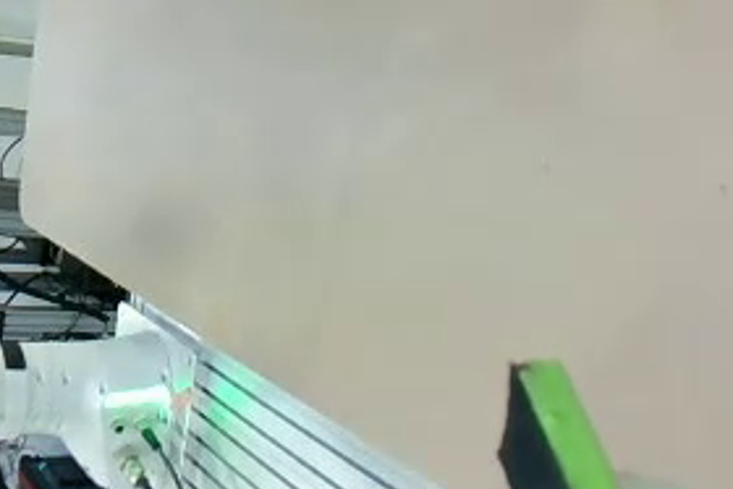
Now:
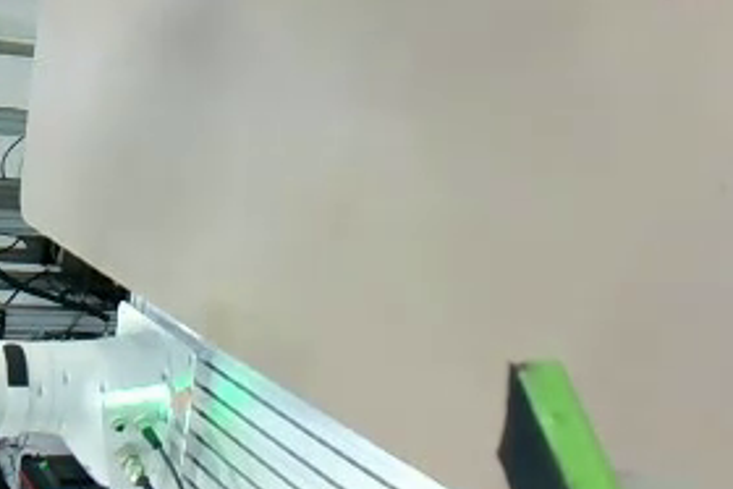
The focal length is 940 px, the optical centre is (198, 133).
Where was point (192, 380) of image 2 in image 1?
[191, 381]
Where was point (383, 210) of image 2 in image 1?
[382, 211]
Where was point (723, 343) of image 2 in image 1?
[724, 345]
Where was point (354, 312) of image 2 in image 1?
[354, 313]
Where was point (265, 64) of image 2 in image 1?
[264, 64]
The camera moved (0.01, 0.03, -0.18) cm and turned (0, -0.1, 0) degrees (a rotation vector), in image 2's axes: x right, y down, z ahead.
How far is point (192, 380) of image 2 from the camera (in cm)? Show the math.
In image 1: (191, 381)
Lens distortion: small
Without the rotation = (191, 381) rotated by (0, 0.1, 0) degrees = (193, 381)
Disparity in x = 193 - 192 = 1 px, too small to triangulate
Depth: about 104.2 cm
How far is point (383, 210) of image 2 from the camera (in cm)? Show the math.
In image 1: (382, 211)
Lens distortion: small
Without the rotation = (382, 211) rotated by (0, 0.1, 0) degrees = (384, 211)
Disparity in x = 384 - 383 = 1 px, too small to triangulate
Depth: about 54.9 cm
